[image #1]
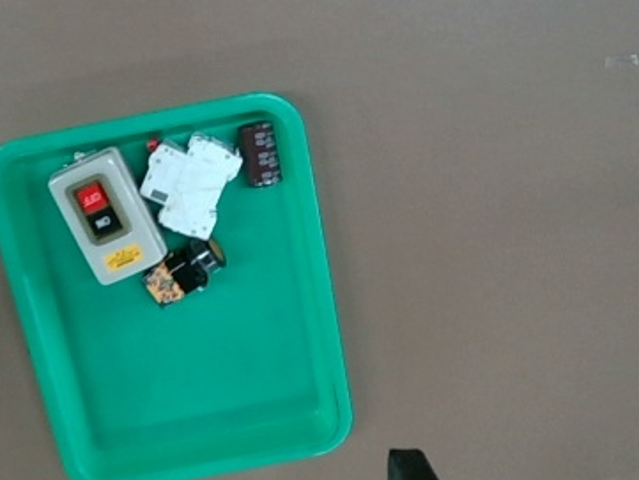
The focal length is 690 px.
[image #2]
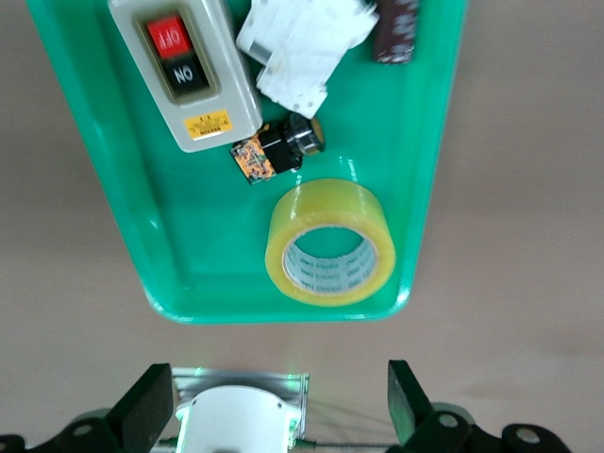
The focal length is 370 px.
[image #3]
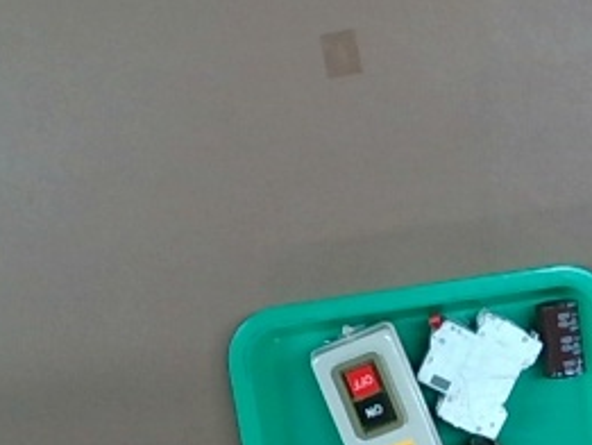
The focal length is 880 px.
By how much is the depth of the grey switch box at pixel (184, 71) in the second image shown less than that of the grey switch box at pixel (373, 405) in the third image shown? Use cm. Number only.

34.3

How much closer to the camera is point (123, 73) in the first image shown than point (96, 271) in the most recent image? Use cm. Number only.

9.5

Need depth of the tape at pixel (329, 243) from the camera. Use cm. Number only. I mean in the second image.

36.5

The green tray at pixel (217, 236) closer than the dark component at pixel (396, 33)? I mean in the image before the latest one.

No

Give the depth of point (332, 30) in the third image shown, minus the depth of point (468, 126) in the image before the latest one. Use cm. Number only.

31.4

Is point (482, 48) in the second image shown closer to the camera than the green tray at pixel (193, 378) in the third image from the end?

Yes

